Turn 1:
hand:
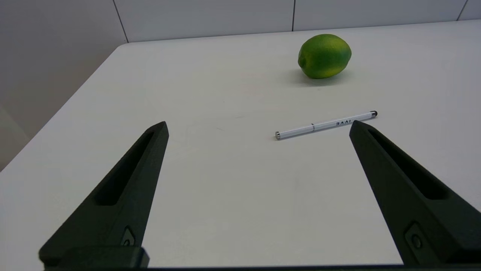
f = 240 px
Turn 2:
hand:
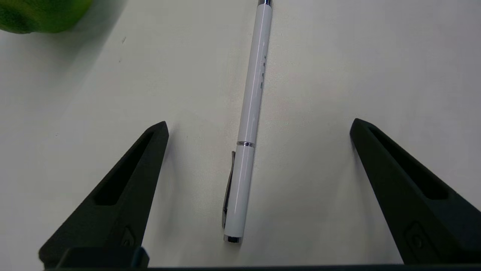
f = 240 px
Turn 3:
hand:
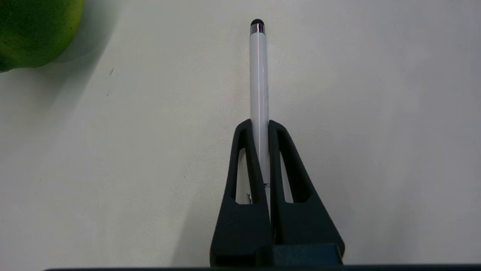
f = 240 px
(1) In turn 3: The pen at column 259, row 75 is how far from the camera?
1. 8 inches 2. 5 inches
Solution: 2. 5 inches
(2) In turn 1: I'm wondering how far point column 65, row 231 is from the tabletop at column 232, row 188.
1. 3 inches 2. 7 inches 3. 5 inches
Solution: 2. 7 inches
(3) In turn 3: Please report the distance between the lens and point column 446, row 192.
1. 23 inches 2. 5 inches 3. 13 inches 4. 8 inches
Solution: 2. 5 inches
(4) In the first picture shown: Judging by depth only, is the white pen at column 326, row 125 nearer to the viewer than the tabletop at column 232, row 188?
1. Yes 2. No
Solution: 2. No
